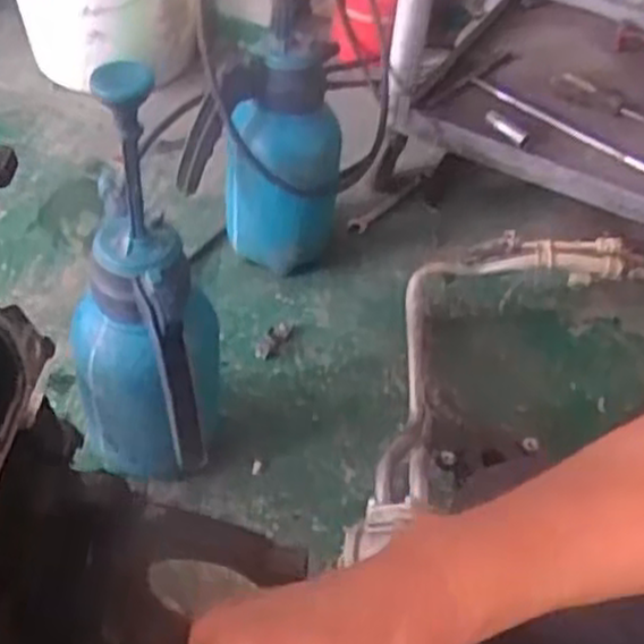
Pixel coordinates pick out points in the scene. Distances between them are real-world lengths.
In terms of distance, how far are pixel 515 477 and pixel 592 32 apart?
31.86 inches

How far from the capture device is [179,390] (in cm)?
72.3

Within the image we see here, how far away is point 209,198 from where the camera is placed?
48.28 inches

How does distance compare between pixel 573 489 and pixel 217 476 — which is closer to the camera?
pixel 573 489

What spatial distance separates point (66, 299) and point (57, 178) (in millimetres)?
231

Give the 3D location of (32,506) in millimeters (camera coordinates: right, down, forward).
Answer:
(-149, 95, 445)

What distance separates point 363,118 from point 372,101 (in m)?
0.035

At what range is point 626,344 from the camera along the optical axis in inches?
43.47

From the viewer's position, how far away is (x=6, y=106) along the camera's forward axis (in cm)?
138.5

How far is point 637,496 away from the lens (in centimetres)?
33.1

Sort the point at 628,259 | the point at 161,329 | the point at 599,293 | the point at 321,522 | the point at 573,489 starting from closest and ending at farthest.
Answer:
the point at 573,489, the point at 161,329, the point at 321,522, the point at 628,259, the point at 599,293

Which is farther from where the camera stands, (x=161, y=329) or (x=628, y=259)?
(x=628, y=259)

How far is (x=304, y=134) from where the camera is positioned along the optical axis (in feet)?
3.198

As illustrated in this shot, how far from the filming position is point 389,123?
118.2 cm

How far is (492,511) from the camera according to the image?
0.342m

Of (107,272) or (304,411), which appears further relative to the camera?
(304,411)

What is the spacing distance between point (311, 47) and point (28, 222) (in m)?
0.433

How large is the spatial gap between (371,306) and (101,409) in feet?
1.346

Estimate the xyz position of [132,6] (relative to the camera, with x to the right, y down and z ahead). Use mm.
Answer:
(-261, -431, 1222)

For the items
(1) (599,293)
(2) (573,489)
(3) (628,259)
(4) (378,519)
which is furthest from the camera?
(1) (599,293)

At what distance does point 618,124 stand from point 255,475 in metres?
0.668

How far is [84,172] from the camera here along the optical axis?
120.4 centimetres

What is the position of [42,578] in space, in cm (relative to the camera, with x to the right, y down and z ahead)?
(-14.5, 13.3, 44.8)
